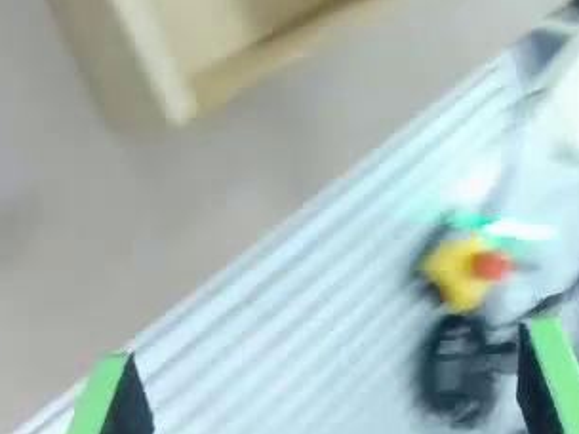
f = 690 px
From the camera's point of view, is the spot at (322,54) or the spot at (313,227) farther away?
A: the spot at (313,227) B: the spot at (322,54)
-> A
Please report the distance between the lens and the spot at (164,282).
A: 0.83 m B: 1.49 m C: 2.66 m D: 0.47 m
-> D
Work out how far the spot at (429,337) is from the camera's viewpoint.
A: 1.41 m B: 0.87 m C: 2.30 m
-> B
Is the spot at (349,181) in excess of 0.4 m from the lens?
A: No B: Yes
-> B
